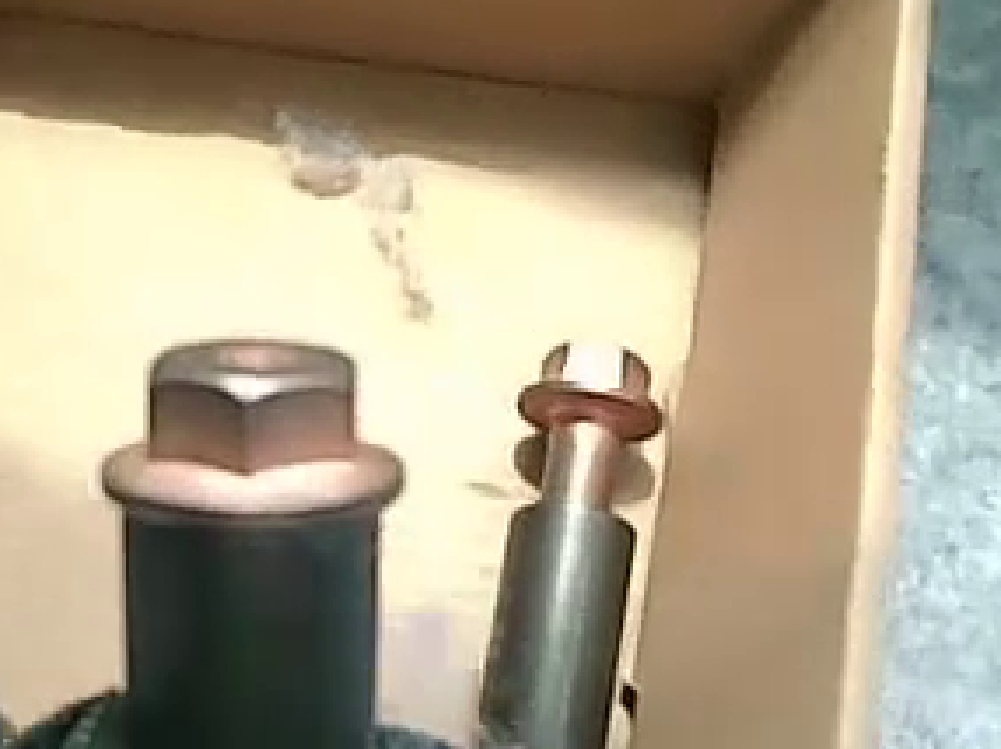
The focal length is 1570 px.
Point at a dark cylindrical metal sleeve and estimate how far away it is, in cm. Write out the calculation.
Pixel: (565, 575)
Endpoints: (494, 628), (618, 648)
Span in the image = √((618 − 494)² + (648 − 628)²) = 126 px
Actual span ≈ 1.7 cm
Depth = focal length × actual span / span in the image = 1570 × 1.7 / 126 = 21.2 cm
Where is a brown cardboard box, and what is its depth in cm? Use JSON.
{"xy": [113, 78], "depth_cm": 26.4}
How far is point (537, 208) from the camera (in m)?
0.251
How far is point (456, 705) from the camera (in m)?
0.221
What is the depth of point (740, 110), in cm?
24.2
